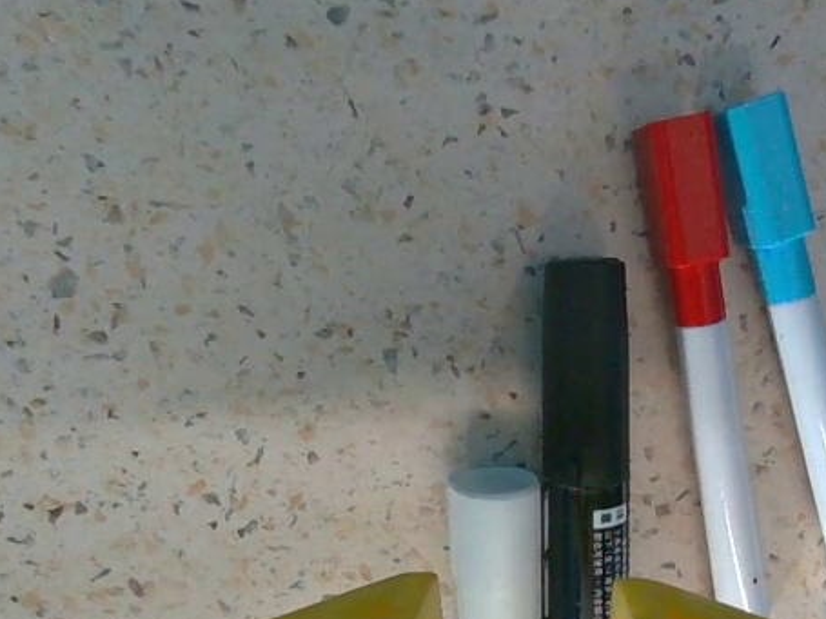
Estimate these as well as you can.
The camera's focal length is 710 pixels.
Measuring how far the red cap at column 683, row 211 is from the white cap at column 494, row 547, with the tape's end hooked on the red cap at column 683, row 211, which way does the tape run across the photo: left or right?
left
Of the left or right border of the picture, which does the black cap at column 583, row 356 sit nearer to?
right
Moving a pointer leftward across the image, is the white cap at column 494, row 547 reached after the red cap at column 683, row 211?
yes
